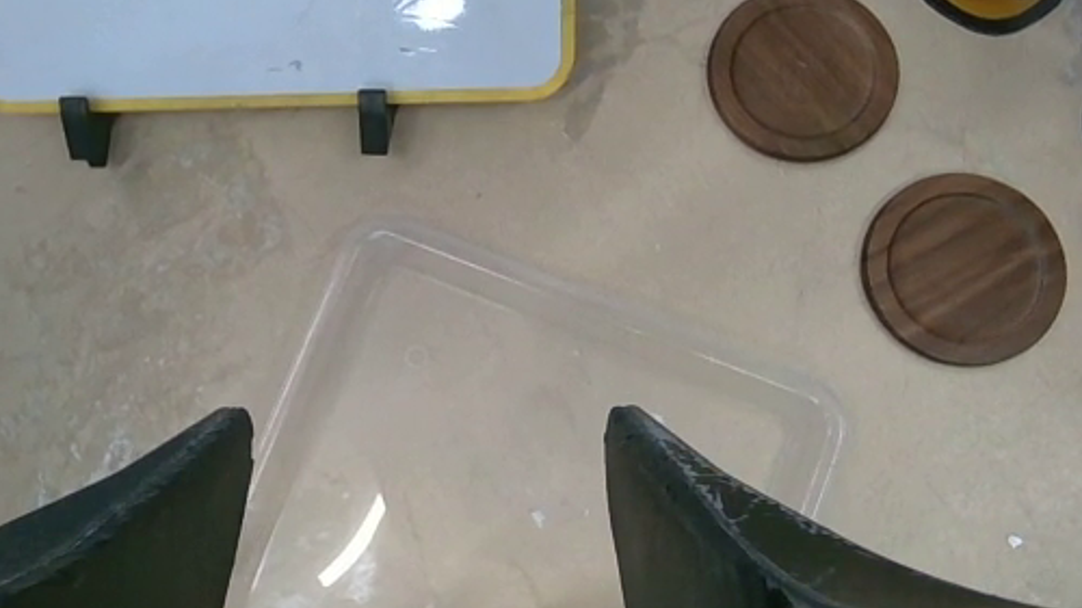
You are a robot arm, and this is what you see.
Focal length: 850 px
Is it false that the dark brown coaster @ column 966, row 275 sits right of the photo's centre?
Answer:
no
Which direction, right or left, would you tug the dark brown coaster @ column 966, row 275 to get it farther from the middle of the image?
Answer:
right
